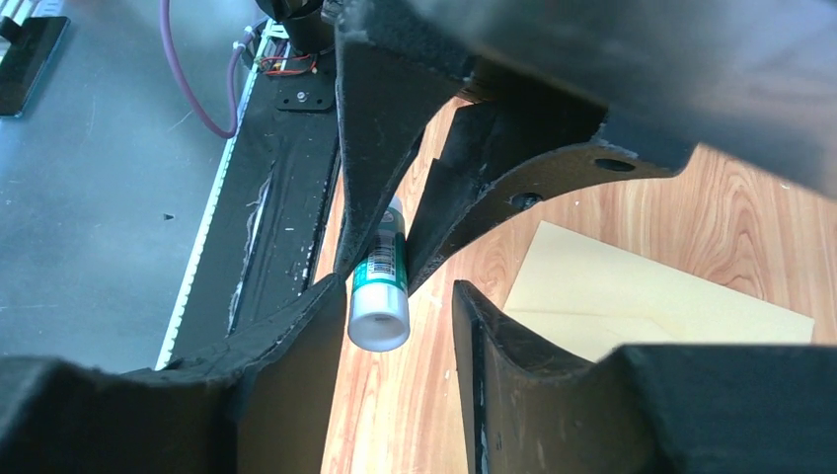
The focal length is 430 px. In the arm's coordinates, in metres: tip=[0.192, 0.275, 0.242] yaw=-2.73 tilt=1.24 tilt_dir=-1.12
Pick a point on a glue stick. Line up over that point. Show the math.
Glue stick: pixel (379, 313)
Going straight down, the gripper lands at: (397, 286)
Offset right in the image ≈ -0.002 m
Offset up in the image ≈ -0.014 m
Image right, in the arm's axes = (cos(yaw), sin(yaw)) = (cos(-2.73), sin(-2.73)) = (-0.916, -0.400)
Image up, in the arm's axes = (-sin(yaw), cos(yaw)) = (0.400, -0.916)
Move = offset right × image right + offset up × image up = -0.002 × (-0.916, -0.400) + (-0.014) × (0.400, -0.916) = (-0.004, 0.014) m
Target = tip + move = (0.192, 0.275) + (-0.004, 0.014) = (0.188, 0.289) m
Length of the move = √((-0.004)² + 0.014²) = 0.015 m
Already lined up (within 0.02 m)? 0.015 < 0.02, so yes
